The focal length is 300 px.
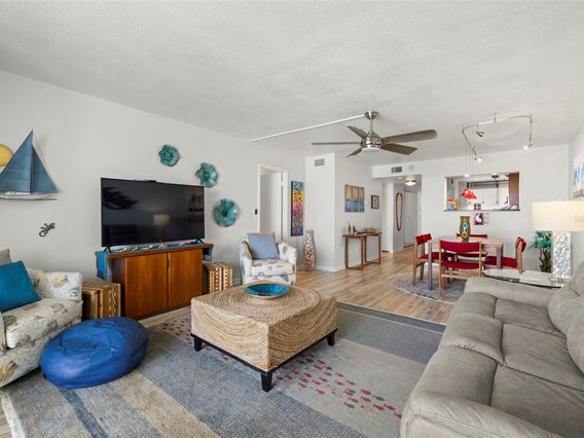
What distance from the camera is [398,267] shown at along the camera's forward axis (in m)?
6.47

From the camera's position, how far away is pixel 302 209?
6.41 meters

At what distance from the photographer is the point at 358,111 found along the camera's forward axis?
3.62 m

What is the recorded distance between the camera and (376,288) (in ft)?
15.6

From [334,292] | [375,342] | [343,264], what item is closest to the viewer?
[375,342]

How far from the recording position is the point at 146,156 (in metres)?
3.74

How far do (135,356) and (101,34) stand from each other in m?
2.37

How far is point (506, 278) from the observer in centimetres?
293

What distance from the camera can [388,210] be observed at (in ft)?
29.5

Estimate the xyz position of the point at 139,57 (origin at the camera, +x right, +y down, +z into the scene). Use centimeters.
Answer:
(-126, -133, 238)

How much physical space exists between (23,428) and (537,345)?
289 cm

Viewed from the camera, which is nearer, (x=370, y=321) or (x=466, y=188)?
(x=370, y=321)

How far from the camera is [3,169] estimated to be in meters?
2.62

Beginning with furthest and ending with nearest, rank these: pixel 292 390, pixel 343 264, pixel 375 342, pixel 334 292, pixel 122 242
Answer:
pixel 343 264
pixel 334 292
pixel 122 242
pixel 375 342
pixel 292 390

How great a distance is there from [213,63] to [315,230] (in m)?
4.39

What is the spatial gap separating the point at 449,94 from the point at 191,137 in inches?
130

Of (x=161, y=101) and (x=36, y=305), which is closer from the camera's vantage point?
(x=36, y=305)

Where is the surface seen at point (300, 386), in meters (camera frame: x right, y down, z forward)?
(0.06, 1.17, 2.07)

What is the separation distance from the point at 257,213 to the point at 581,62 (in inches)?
167

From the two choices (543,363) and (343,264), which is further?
(343,264)

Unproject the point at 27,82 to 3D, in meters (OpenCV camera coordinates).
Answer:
(-2.57, -1.32, 2.78)

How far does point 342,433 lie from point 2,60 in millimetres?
3835

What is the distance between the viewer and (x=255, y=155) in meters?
5.28
